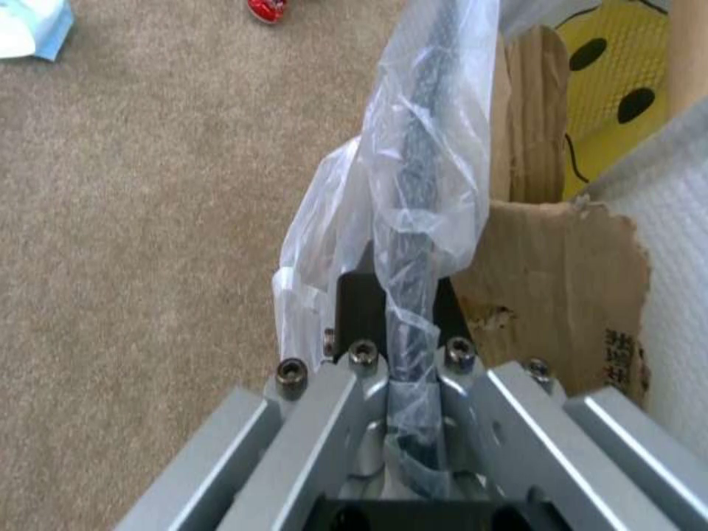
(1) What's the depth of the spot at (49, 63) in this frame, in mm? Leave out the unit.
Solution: 422
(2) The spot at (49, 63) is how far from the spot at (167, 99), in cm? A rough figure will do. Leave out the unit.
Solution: 14
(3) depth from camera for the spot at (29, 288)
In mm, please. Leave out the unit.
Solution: 343
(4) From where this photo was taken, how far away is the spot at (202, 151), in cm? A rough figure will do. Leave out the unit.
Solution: 43
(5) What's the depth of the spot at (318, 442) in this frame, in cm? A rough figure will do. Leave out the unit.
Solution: 7
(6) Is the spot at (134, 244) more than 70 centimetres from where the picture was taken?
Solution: no
